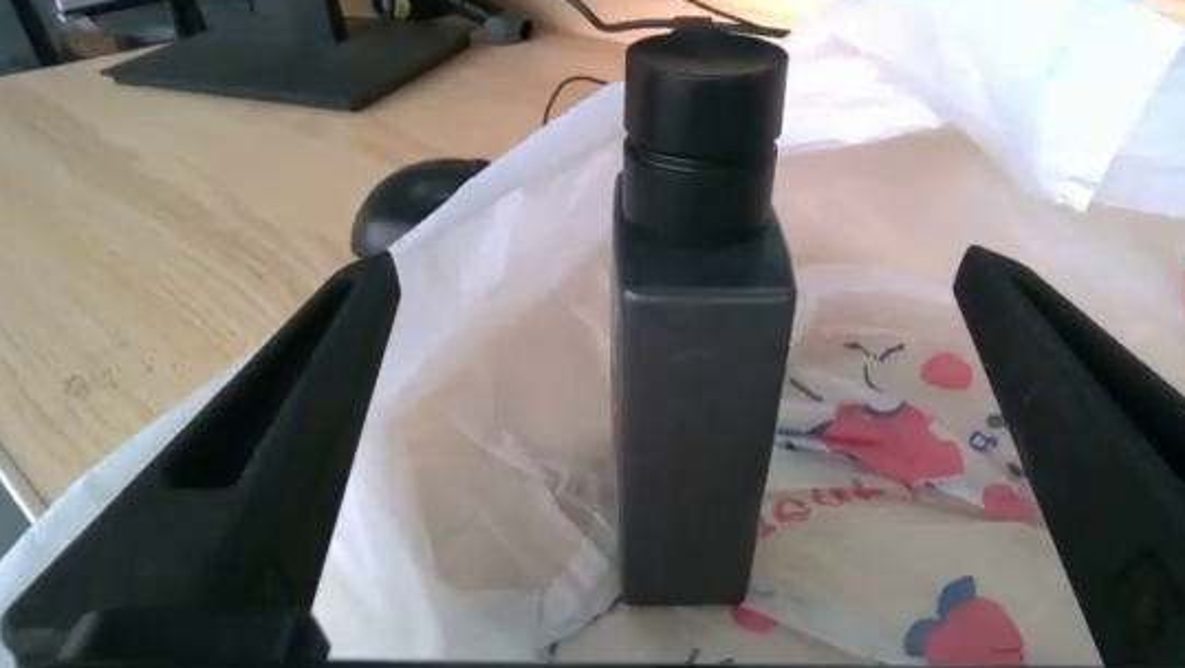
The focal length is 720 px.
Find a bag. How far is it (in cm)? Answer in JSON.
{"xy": [1007, 100], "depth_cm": 17.7}
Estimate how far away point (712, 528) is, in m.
0.168
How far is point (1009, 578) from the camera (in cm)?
18.2
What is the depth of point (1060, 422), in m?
0.092
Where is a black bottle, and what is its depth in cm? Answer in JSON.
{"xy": [703, 270], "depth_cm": 14.0}
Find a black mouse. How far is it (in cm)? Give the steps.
Position in the image: (419, 188)
Edge pixels: (350, 242), (451, 160)
Size in pixels = sqrt((451 - 350)**2 + (242 - 160)**2) = 130 px
Physical size ~ 5.9 cm
Depth = focal length * physical size / size in pixels = 720 * 5.9 / 130 = 32.7 cm
